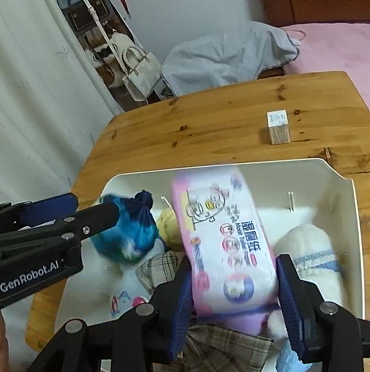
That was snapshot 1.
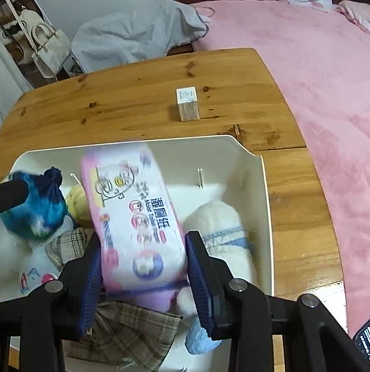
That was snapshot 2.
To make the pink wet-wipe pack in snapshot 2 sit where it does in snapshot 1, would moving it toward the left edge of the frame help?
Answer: no
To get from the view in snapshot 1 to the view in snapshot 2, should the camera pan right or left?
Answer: right
